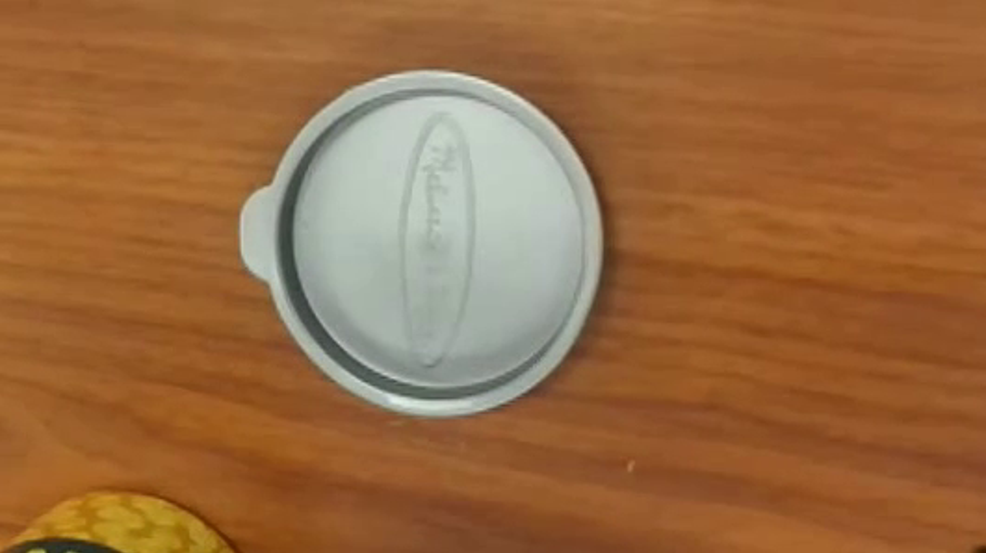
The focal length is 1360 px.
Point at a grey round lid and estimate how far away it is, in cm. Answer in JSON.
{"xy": [422, 221], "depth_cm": 26.1}
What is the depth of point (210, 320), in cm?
28.2
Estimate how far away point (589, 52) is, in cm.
24.6
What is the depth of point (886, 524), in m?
0.26
